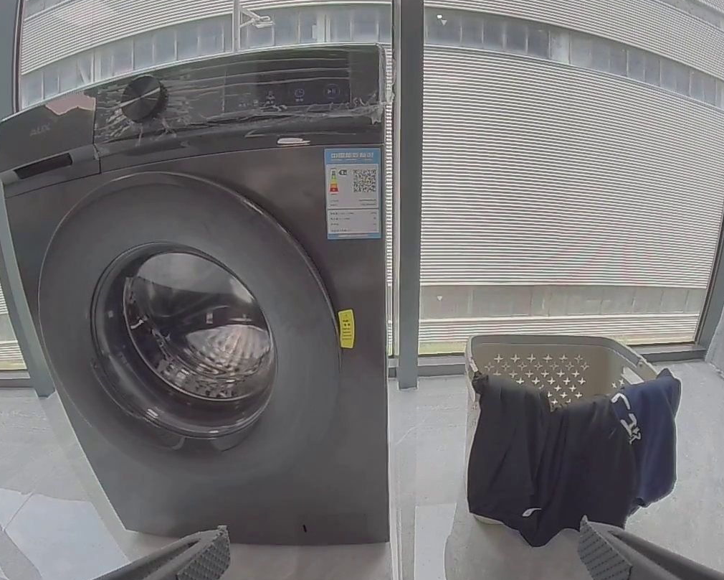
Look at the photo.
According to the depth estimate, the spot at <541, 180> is 1.22 m from the camera.
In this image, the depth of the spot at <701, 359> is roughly 1.32 m.
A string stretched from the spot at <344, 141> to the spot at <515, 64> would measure 1.03 m.
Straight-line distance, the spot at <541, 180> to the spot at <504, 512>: 1.10 m.
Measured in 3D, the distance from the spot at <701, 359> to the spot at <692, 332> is 0.14 m.
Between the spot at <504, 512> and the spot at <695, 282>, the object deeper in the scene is the spot at <695, 282>.
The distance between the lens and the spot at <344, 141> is 0.44 m.
